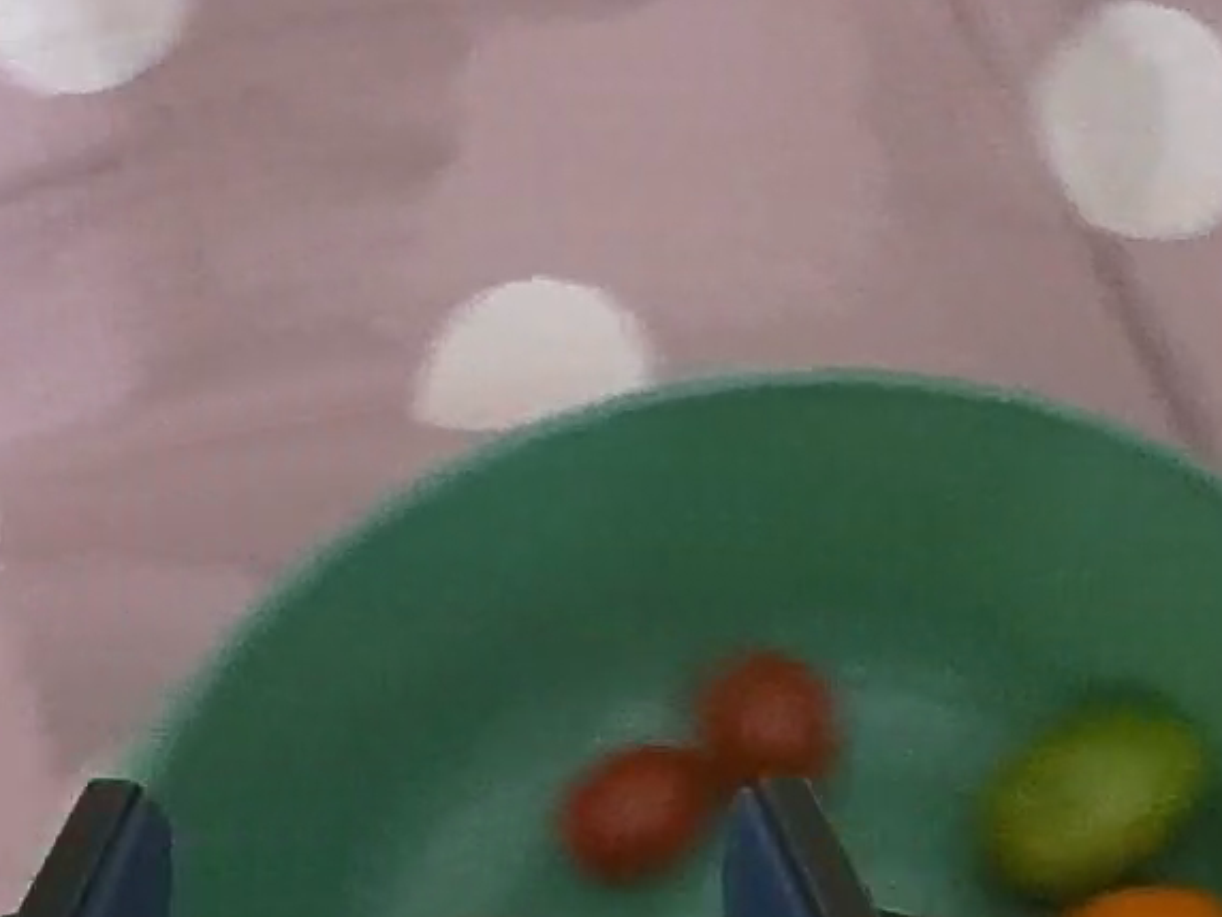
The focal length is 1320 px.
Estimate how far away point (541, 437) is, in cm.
23.2
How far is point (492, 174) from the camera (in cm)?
38.9
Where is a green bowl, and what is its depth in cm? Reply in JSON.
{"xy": [979, 556], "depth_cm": 23.2}
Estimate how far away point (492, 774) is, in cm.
25.5
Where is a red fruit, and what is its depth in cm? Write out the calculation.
Location: (635, 809)
Edges: (580, 866), (695, 751)
Span in the image = √((695 − 580)² + (866 − 751)²) = 163 px
Real span ≈ 3.1 cm
Depth = focal length × real span ÷ span in the image = 1320 × 3.1 ÷ 163 = 25.1 cm
